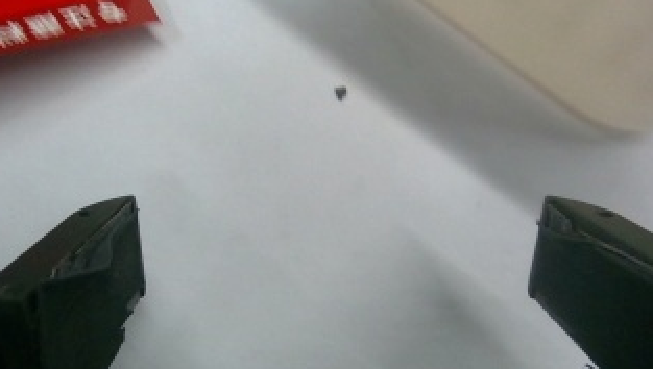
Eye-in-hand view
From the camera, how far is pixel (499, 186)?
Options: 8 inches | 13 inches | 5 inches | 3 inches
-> 5 inches
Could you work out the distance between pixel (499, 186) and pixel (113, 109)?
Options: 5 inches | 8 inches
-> 5 inches
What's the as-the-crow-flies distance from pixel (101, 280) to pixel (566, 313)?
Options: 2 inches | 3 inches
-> 3 inches
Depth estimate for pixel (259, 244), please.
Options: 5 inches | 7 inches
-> 5 inches
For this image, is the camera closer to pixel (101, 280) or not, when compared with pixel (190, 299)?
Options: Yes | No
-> Yes
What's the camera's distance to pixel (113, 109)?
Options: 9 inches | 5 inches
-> 5 inches
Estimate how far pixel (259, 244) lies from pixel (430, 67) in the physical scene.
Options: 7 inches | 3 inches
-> 3 inches
